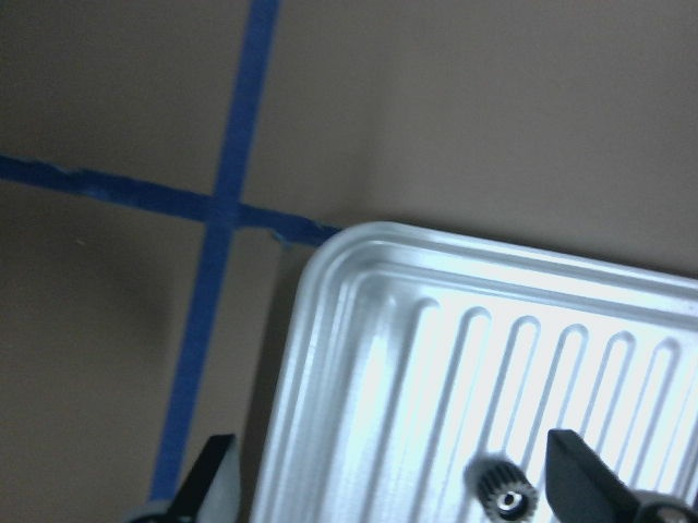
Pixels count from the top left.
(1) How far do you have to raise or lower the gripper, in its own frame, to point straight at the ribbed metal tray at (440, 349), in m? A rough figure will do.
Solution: up by 0.02 metres
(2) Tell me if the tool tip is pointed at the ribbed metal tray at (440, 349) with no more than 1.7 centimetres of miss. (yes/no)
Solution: no
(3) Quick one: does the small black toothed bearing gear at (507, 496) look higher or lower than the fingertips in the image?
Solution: lower
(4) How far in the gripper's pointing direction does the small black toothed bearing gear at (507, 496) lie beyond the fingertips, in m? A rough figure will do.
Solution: approximately 0.04 metres
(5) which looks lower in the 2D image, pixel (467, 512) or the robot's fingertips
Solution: pixel (467, 512)
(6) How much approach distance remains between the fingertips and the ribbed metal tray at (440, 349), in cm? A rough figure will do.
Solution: approximately 4 centimetres
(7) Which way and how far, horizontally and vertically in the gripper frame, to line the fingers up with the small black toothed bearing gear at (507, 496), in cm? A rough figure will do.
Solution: right by 5 centimetres and down by 4 centimetres
